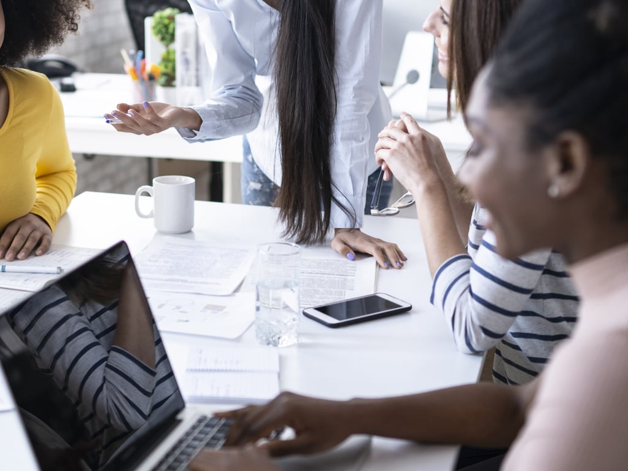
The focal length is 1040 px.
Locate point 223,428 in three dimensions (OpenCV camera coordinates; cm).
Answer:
(-10, 22, 119)

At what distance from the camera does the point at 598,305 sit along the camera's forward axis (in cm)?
83

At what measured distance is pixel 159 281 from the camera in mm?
1725

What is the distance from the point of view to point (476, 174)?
84cm

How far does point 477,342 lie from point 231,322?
36 cm

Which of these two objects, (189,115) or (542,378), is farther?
(189,115)

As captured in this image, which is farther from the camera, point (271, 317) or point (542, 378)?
point (271, 317)

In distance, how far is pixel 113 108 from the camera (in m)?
3.15

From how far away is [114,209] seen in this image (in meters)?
2.17

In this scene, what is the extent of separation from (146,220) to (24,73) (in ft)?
1.30

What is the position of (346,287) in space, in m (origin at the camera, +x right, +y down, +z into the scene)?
(0.05, 0.09, 1.73)

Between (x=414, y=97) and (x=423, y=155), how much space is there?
5.33 feet

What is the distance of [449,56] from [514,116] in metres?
0.76

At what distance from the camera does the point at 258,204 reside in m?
2.44

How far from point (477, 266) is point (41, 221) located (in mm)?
910

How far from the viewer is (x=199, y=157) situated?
9.96 ft

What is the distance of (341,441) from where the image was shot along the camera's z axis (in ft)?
3.74

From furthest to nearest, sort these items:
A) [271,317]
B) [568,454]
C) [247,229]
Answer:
[247,229] → [271,317] → [568,454]

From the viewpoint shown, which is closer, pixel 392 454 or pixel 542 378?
pixel 542 378

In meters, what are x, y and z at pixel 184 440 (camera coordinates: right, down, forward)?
(-0.14, 0.23, 1.16)

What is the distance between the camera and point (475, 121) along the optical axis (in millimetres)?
844

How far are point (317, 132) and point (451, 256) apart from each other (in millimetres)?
659

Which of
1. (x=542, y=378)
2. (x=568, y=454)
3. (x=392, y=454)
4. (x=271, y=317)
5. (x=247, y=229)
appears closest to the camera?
(x=568, y=454)
